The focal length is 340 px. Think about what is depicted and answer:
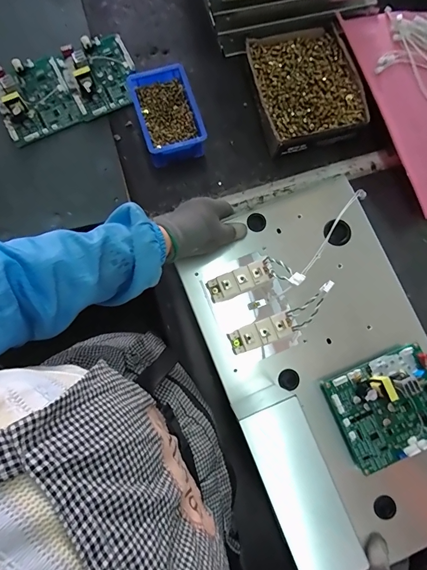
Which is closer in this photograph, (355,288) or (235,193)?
(355,288)

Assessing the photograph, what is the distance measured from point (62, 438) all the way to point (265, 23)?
711 millimetres

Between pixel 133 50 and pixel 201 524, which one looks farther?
pixel 133 50

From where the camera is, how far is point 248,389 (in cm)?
47.2

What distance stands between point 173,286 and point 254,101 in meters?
0.367

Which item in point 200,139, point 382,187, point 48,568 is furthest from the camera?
point 382,187

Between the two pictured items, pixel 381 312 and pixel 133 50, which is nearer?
pixel 381 312

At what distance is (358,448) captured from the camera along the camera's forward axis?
446 millimetres

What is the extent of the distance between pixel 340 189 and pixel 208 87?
314 mm

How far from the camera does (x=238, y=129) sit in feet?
1.982

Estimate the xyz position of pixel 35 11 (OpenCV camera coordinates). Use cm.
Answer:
(-35.2, -53.9, 66.1)

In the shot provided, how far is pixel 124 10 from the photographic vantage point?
646mm

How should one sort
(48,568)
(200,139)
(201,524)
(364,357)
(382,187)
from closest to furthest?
(48,568) < (201,524) < (364,357) < (200,139) < (382,187)

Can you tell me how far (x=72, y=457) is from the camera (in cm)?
19.2

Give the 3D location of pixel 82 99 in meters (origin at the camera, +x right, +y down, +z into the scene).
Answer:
(-0.232, -0.328, 0.594)

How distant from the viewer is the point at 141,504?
0.211 meters

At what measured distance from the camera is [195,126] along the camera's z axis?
1.832 feet

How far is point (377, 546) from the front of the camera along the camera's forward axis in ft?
1.434

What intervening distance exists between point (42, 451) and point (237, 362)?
32.4 centimetres

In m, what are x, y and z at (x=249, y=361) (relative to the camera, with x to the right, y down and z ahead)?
(0.052, 0.109, 0.480)

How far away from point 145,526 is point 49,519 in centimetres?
6.3

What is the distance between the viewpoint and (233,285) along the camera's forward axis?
18.42 inches

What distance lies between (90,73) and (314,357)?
23.71 inches
